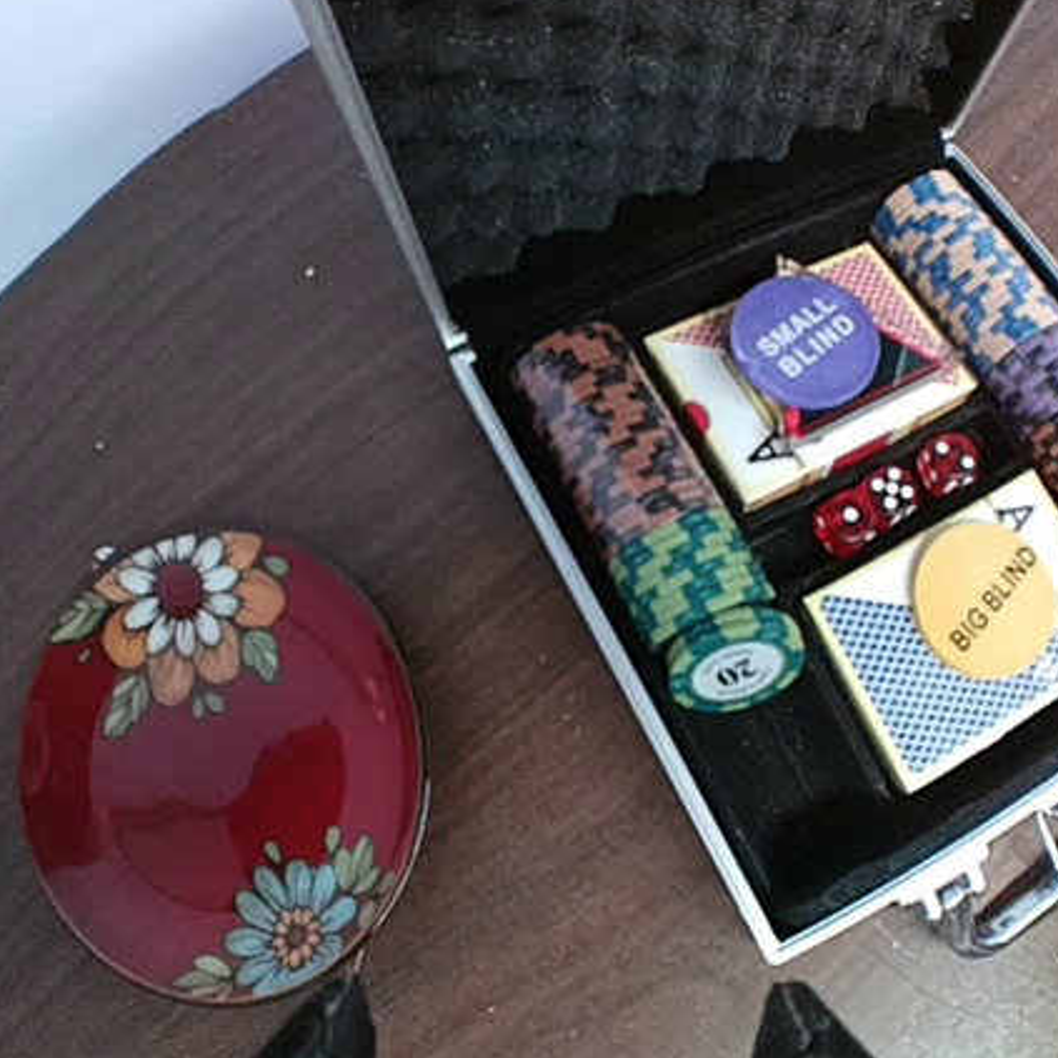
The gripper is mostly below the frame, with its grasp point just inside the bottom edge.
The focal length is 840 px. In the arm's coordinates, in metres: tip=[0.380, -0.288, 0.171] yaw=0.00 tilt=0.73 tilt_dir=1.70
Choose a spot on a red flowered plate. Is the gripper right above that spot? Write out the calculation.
Red flowered plate: pixel (223, 784)
Spot straight below the gripper: (622, 913)
Gap right in the image ≈ -0.130 m
Gap up in the image ≈ 0.037 m
Image right, in the arm's axes = (cos(yaw), sin(yaw)) = (cos(0.00), sin(0.00)) = (1.000, 0.000)
Image up, in the arm's axes = (-sin(yaw), cos(yaw)) = (0.000, 1.000)
Move = gap right * image right + gap up * image up = -0.130 * (1.000, 0.000) + 0.037 * (0.000, 1.000) = (-0.130, 0.037) m
Target = tip + move = (0.380, -0.288) + (-0.130, 0.037) = (0.250, -0.251) m
Distance to move = sqrt((-0.130)^2 + 0.037^2) = 0.135 m
Lined up (within 0.02 m)? 0.135 >= 0.02, so no
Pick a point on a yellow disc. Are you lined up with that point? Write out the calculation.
Yellow disc: pixel (979, 591)
Spot straight below the gripper: (622, 913)
Gap right in the image ≈ 0.107 m
Gap up in the image ≈ 0.088 m
Image right, in the arm's axes = (cos(yaw), sin(yaw)) = (cos(0.00), sin(0.00)) = (1.000, 0.000)
Image up, in the arm's axes = (-sin(yaw), cos(yaw)) = (0.000, 1.000)
Move = gap right * image right + gap up * image up = 0.107 * (1.000, 0.000) + 0.088 * (0.000, 1.000) = (0.107, 0.088) m
Target = tip + move = (0.380, -0.288) + (0.107, 0.088) = (0.487, -0.200) m
Distance to move = sqrt(0.107^2 + 0.088^2) = 0.139 m
Lined up (within 0.02 m)? 0.139 >= 0.02, so no
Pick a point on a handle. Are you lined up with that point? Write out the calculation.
Handle: pixel (974, 934)
Spot straight below the gripper: (622, 913)
Gap right in the image ≈ 0.105 m
Gap up in the image ≈ -0.012 m
Image right, in the arm's axes = (cos(yaw), sin(yaw)) = (cos(0.00), sin(0.00)) = (1.000, 0.000)
Image up, in the arm's axes = (-sin(yaw), cos(yaw)) = (0.000, 1.000)
Move = gap right * image right + gap up * image up = 0.105 * (1.000, 0.000) + (-0.012) * (0.000, 1.000) = (0.105, -0.012) m
Target = tip + move = (0.380, -0.288) + (0.105, -0.012) = (0.485, -0.300) m
Distance to move = sqrt(0.105^2 + (-0.012)^2) = 0.106 m
Lined up (within 0.02 m)? 0.106 >= 0.02, so no
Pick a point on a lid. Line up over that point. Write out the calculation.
Lid: pixel (518, 101)
Spot straight below the gripper: (622, 913)
Gap right in the image ≈ -0.014 m
Gap up in the image ≈ 0.186 m
Image right, in the arm's axes = (cos(yaw), sin(yaw)) = (cos(0.00), sin(0.00)) = (1.000, 0.000)
Image up, in the arm's axes = (-sin(yaw), cos(yaw)) = (0.000, 1.000)
Move = gap right * image right + gap up * image up = -0.014 * (1.000, 0.000) + 0.186 * (0.000, 1.000) = (-0.014, 0.186) m
Target = tip + move = (0.380, -0.288) + (-0.014, 0.186) = (0.366, -0.102) m
Distance to move = sqrt((-0.014)^2 + 0.186^2) = 0.187 m
Already lined up (within 0.02 m)? 0.187 >= 0.02, so no
